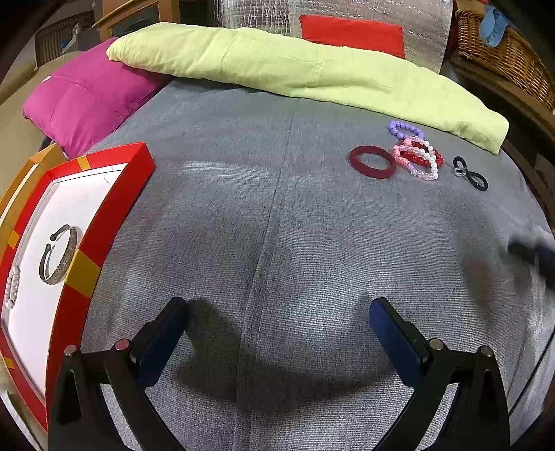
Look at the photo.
(1) What's the additional depth of the point at (129,182) compared with the point at (341,415), in centimetres? Reply in plain English.
Solution: Close to 7 centimeters.
(2) Do you think the point at (438,195) or the point at (345,352) is closer to the camera? Reply in plain English.
Solution: The point at (345,352) is closer.
(3) Which of the point at (299,385) or the point at (123,245) is the shorter distance from the camera? Reply in plain English.
Solution: The point at (299,385) sits closer.
(4) What's the camera depth reading for the point at (406,390), in centimetres? Reply in plain English.
Solution: It's 8 centimeters away.
(5) If I drew a straight line from the point at (299,385) to the point at (345,352), how long would it be, in centimetres? Reply in plain English.
Solution: About 3 centimeters.
(6) Tell me the distance between the point at (341,415) and the point at (123,245). Report lengths in centimetres. Reply in plain English.
Solution: Roughly 18 centimeters.
(7) In three-dimensional space, how far apart are the point at (406,390) and the point at (129,182), in centimetres? Reply in plain English.
Solution: That's roughly 24 centimeters.
